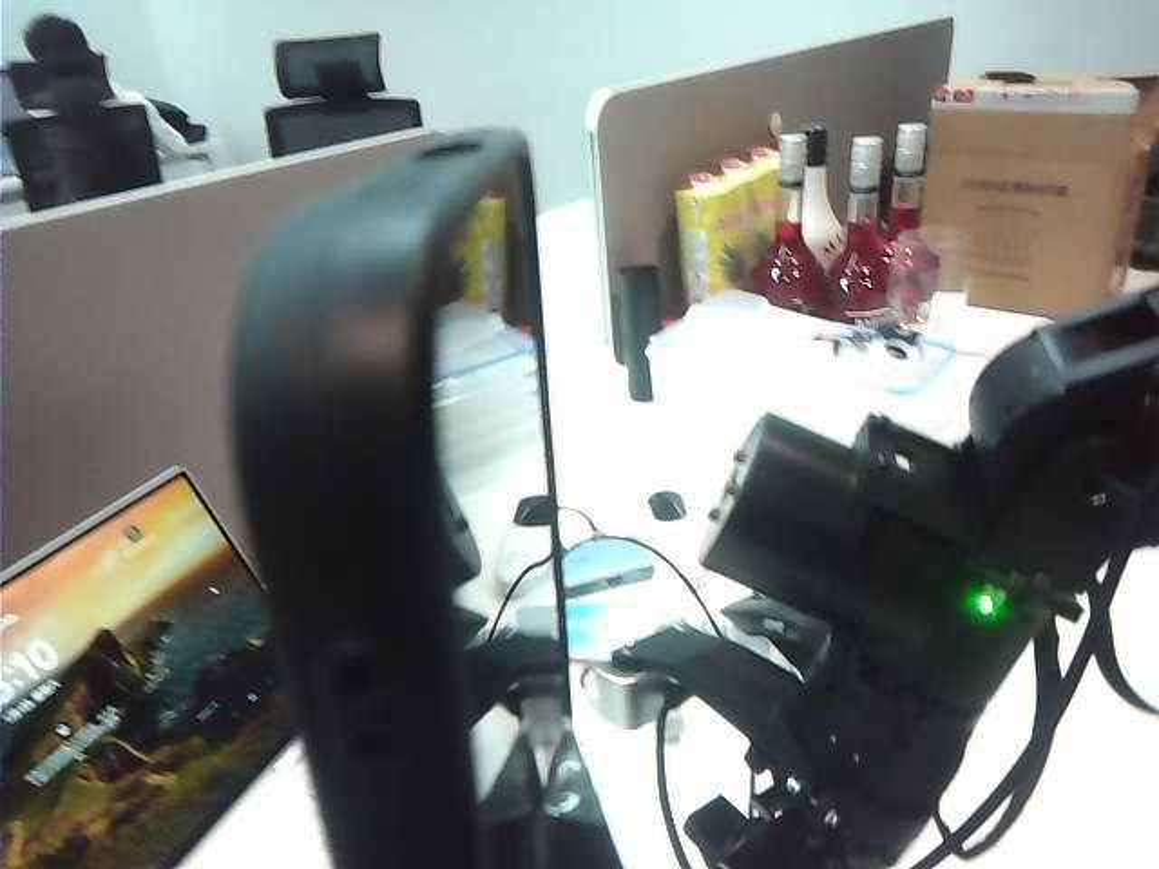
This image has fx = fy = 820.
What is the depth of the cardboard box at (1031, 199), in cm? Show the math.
Actual span ≈ 29.7 cm
Edges: (1024, 310), (1040, 79)
Apparent span = √((1040 - 1024)² + (310 - 79)²) = 232 px
Distance from the camera = focal length · actual span / apparent span = 820 · 29.7 / 232 = 105.0 cm
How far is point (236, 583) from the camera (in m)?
0.558
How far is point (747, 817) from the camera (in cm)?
29.7
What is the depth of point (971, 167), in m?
1.124
